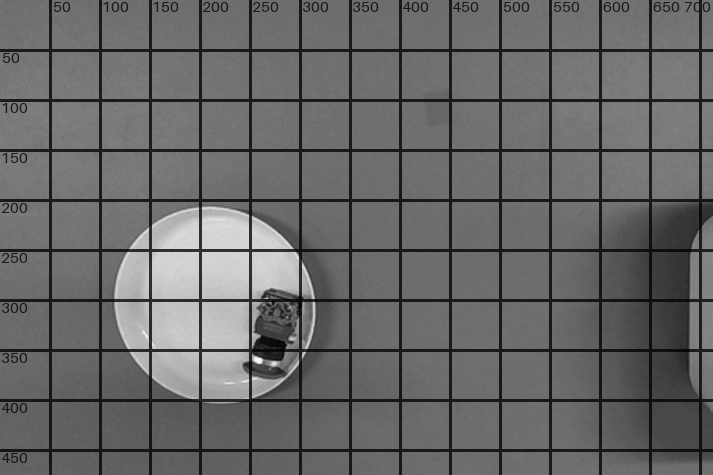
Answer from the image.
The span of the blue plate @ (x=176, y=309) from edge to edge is 7.3 in.
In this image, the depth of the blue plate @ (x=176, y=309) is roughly 22.4 in.
